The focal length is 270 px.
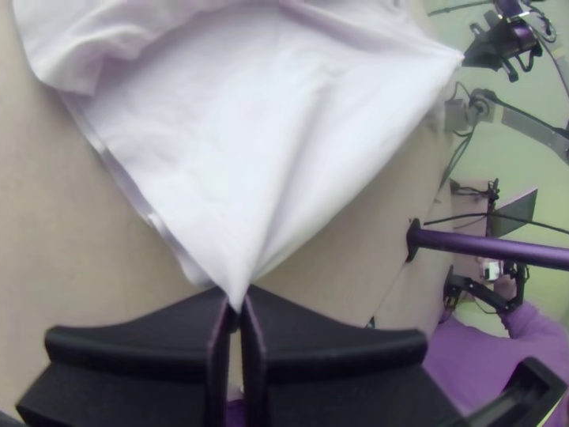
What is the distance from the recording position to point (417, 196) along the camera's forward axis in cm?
40.1

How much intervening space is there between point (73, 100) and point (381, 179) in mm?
313

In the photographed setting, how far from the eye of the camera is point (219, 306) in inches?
2.94

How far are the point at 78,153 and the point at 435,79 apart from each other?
0.315 m

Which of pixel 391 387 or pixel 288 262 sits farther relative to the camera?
pixel 288 262

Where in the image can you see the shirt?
(230,158)

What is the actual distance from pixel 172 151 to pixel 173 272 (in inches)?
2.99

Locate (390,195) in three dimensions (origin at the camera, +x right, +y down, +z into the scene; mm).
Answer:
(137, -23, 333)

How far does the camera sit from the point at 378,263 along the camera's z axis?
0.326 meters

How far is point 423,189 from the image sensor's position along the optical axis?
0.419 meters

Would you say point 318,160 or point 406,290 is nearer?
point 318,160

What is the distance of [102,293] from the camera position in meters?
0.129

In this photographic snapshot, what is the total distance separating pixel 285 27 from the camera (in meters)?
0.197

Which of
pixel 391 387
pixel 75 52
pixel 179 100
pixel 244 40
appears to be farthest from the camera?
pixel 244 40

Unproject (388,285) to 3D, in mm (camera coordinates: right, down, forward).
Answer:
(148, 98, 353)

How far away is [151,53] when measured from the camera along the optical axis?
137 millimetres

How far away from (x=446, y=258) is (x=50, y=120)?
0.729 meters

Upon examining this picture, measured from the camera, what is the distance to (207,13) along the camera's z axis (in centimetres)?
15.4
